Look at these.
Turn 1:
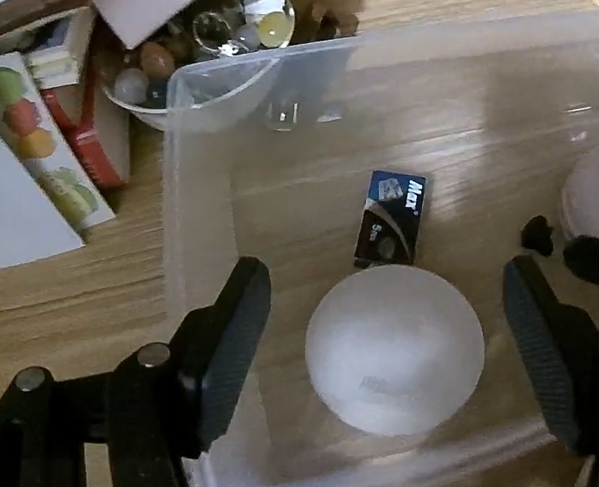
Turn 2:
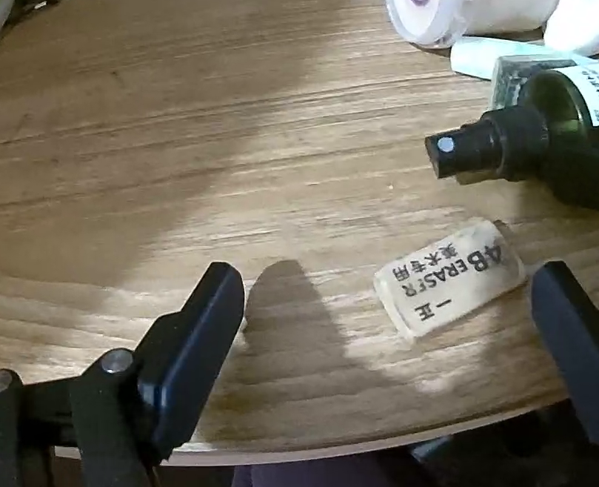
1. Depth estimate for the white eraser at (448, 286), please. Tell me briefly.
Maybe 11.9cm.
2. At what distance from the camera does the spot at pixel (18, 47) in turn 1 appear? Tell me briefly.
Looks like 14.3cm.
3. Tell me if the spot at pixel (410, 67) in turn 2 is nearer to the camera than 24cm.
yes
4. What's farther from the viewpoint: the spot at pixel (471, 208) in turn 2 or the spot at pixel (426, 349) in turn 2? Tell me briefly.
The spot at pixel (471, 208) in turn 2, I'd say.
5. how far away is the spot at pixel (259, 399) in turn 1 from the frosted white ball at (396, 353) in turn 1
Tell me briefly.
Somewhere around 7.0cm.
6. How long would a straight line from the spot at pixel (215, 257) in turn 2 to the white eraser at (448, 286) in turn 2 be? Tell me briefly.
approx 7.3cm
